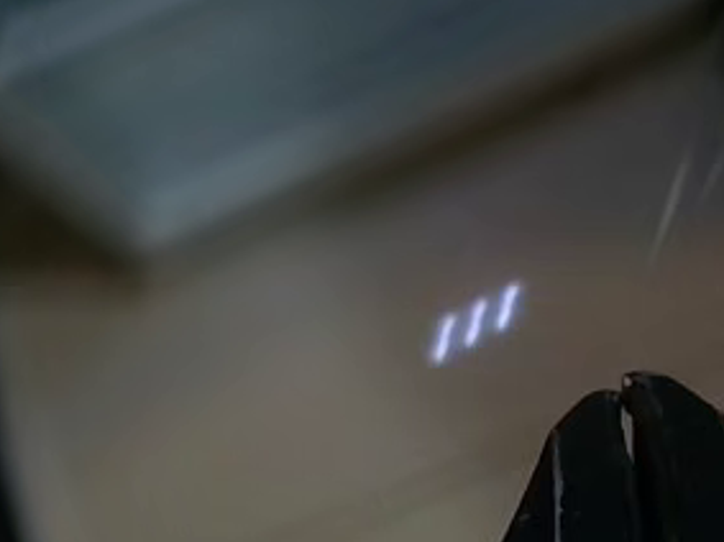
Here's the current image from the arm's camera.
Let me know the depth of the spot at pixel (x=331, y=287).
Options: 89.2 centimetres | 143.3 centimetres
89.2 centimetres
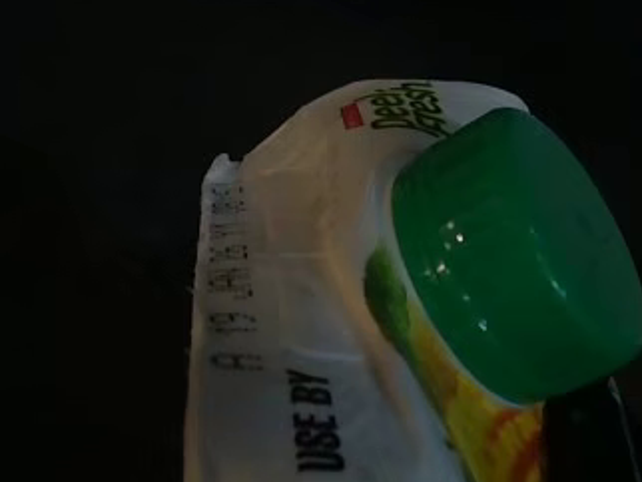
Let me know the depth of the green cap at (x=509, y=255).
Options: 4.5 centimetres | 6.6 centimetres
6.6 centimetres
